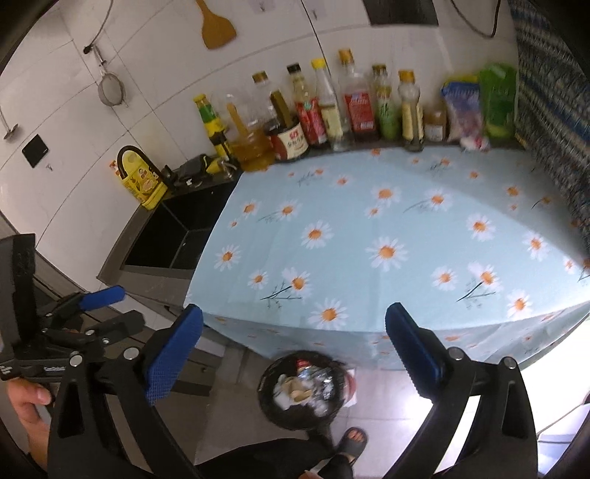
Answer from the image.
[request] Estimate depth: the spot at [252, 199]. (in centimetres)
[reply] Estimated at 54.4cm.
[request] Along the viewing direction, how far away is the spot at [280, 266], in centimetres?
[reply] Depth: 39.4cm.
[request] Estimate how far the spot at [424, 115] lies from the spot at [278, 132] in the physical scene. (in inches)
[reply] Estimated: 14.9in.
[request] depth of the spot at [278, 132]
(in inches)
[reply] Depth: 20.3in.
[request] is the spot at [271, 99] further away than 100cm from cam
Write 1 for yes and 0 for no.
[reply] 0
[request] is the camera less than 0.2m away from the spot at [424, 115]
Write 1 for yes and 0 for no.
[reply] 0
